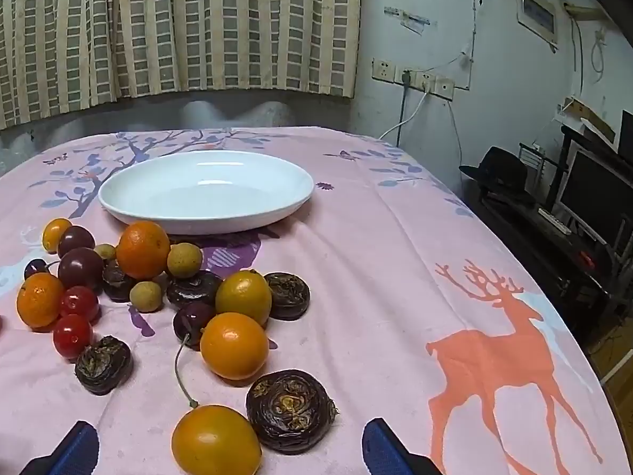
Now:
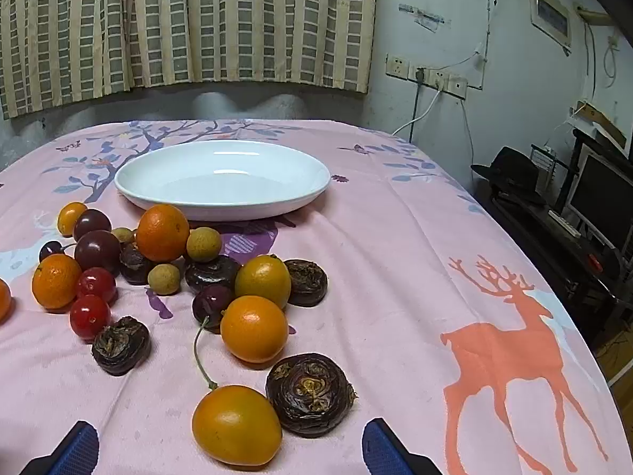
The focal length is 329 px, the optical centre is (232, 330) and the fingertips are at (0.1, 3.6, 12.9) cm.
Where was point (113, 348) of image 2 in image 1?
[95, 368]
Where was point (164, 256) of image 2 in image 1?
[146, 273]
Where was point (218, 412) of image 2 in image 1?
[196, 432]
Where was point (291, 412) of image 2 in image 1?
[270, 430]
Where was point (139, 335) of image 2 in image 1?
[120, 354]
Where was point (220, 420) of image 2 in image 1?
[198, 440]
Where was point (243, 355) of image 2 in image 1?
[223, 373]
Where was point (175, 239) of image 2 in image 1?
[155, 256]
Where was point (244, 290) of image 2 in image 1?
[224, 306]
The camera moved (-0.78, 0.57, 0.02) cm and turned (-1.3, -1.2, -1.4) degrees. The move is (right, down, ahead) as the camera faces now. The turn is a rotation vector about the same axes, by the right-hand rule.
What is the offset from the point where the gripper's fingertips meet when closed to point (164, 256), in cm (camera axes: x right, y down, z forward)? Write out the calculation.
In image 1: (146, 273)
Lens distortion: too large to triangulate
Depth ≈ 22.6 cm
Right of the camera ≈ -4.8 cm
Down from the camera ≈ -5.3 cm
Offset = (right, down, depth) − fingertips = (-4.8, -5.3, 22.6) − (0.1, 3.6, 12.9) = (-4.9, -8.9, 9.7) cm
If I closed now, would that point be between the fingertips? no
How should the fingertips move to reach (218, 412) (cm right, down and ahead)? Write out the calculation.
In image 1: (196, 432)
Lens distortion: too large to triangulate
Depth ≈ 13.9 cm
Right of the camera = (x − centre x) × depth ÷ focal length = (218 − 232) × 13.9 ÷ 329 = -0.6 cm
Down from the camera = (y − centre y) × depth ÷ focal length = (412 − 330) × 13.9 ÷ 329 = 3.5 cm
Offset = (right, down, depth) − fingertips = (-0.6, 3.5, 13.9) − (0.1, 3.6, 12.9) = (-0.7, -0.1, 1.0) cm
If I closed now, would that point be between the fingertips? maybe
